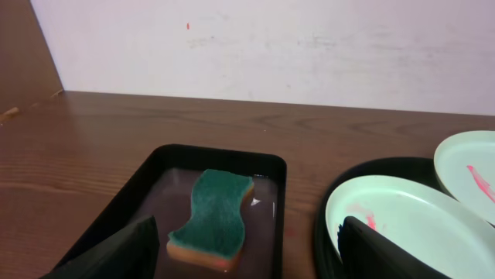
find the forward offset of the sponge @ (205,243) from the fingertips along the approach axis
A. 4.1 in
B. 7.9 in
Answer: A
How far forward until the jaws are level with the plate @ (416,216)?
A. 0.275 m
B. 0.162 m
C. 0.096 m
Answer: B
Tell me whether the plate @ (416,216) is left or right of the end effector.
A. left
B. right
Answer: B
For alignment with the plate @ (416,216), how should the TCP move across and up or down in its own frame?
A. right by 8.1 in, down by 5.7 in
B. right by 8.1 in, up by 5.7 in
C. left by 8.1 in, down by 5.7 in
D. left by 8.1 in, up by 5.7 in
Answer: A
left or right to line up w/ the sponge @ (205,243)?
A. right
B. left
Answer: B
